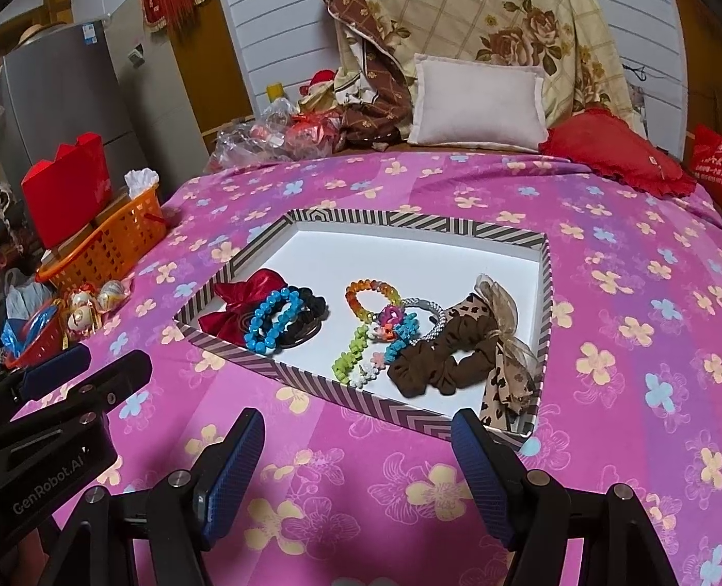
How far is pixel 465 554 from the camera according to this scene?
0.414ft

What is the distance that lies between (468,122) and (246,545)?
0.965 metres

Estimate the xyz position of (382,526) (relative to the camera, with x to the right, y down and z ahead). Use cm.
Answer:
(1.4, 13.6, 14.9)

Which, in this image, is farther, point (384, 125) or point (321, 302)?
point (384, 125)

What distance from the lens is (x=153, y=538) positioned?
4.4 cm

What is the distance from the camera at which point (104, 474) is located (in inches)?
7.40

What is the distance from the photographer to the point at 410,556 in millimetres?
131

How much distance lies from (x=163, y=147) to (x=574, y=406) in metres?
1.926

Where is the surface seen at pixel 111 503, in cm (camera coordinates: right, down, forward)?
(-7.0, 5.6, 5.3)

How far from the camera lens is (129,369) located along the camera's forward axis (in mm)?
119

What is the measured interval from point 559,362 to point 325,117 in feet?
3.185

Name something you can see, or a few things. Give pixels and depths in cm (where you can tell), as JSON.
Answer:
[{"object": "striped box lid", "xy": [329, 381], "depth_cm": 19.5}, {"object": "blue bead bracelet", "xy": [269, 321]}, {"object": "brown leopard scrunchie", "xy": [452, 362], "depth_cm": 20.7}, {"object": "green bead strand", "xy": [354, 353]}, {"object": "orange-yellow bead bracelet", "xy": [372, 298]}, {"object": "red velvet bow", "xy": [236, 300], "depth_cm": 30.9}]

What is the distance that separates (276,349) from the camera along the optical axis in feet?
0.897

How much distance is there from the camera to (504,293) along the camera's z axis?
9.25 inches

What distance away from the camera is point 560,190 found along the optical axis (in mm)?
452

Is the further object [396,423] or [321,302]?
[321,302]

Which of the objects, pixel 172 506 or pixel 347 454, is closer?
pixel 172 506

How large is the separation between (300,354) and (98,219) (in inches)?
20.91
